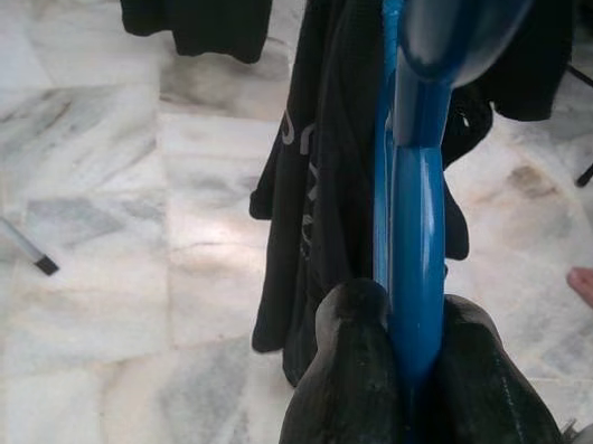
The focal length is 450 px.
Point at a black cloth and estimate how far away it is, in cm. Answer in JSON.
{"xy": [181, 11], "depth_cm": 94.3}
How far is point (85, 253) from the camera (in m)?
0.871
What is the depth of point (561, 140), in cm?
116.3
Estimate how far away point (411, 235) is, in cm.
7.5
